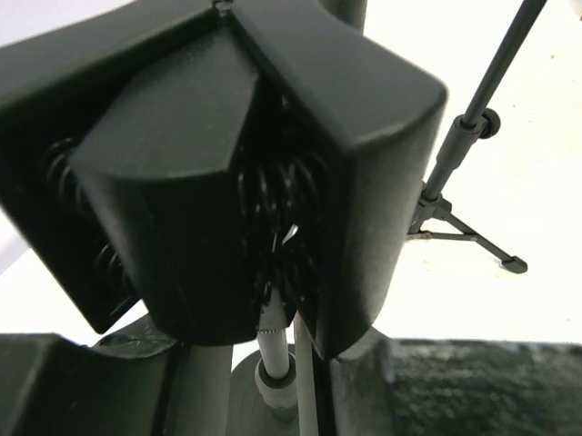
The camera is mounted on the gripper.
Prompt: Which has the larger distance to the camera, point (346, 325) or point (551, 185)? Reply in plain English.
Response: Point (551, 185) is more distant.

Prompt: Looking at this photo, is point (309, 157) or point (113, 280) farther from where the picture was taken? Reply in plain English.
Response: Point (113, 280), it's more distant.

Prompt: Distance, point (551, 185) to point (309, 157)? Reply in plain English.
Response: Roughly 48.8 centimetres.

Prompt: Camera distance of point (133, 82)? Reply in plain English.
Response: Roughly 5.4 centimetres from the viewpoint.

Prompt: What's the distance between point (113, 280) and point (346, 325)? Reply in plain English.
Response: They're about 4.3 centimetres apart.

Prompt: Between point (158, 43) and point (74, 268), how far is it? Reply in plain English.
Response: 4.0 centimetres or so.

